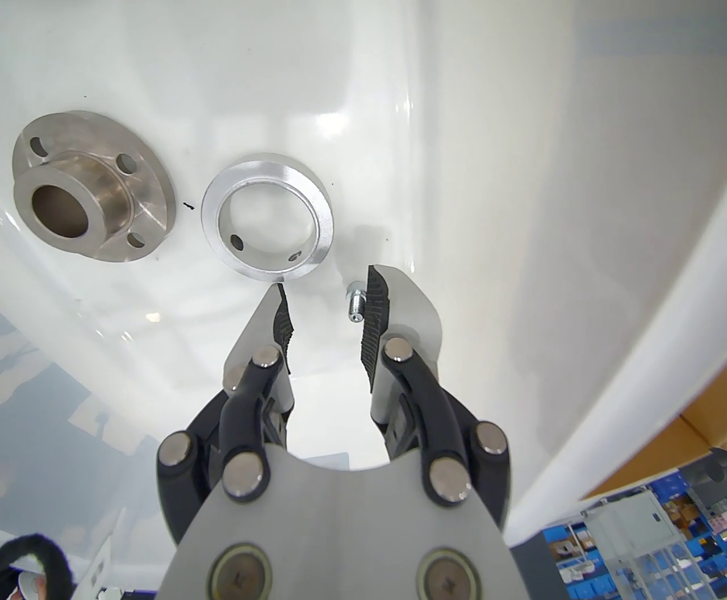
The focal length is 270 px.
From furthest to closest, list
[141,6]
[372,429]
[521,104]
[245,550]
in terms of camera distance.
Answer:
[372,429]
[521,104]
[141,6]
[245,550]

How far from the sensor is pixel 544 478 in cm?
6.9

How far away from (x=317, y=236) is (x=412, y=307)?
4.8cm

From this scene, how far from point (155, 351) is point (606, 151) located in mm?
241

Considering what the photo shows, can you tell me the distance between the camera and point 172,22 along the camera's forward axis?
7.6cm

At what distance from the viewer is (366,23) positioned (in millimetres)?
80

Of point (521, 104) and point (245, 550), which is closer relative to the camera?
point (245, 550)

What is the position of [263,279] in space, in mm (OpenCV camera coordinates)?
(-39, -5, 126)

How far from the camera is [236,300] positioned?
5.54 inches

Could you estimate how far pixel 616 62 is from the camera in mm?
73

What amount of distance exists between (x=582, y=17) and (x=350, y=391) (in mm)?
217

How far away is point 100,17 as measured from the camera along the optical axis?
7.2 centimetres

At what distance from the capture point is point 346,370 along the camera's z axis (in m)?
0.18

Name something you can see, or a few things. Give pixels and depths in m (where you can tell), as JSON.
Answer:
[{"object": "ring", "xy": [266, 169]}, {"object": "bolt", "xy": [355, 304], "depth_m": 0.137}]

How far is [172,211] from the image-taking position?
0.11 metres

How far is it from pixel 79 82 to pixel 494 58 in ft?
0.46

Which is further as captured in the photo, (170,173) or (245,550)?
(170,173)

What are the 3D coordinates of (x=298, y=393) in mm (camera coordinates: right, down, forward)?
(-36, 73, 195)
